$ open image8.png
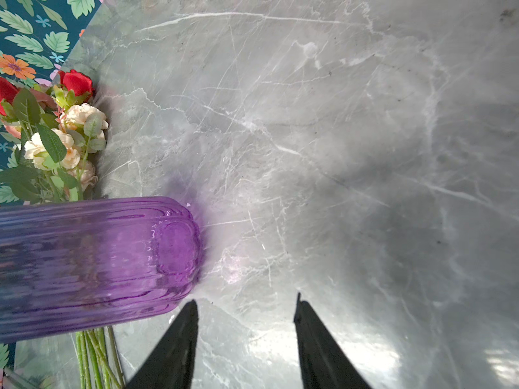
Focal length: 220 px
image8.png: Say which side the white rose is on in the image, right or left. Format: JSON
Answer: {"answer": "left"}
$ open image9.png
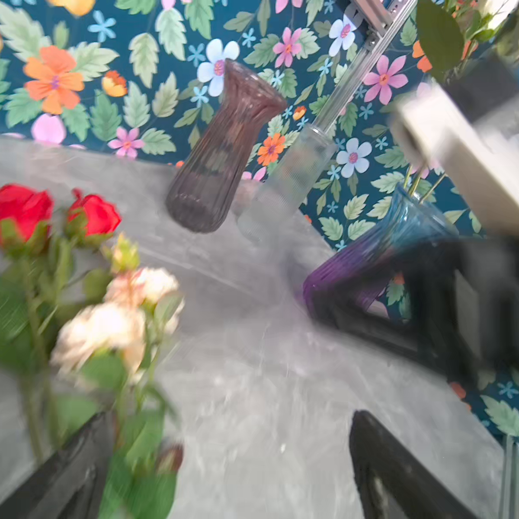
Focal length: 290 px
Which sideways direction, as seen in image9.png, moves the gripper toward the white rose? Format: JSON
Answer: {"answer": "left"}
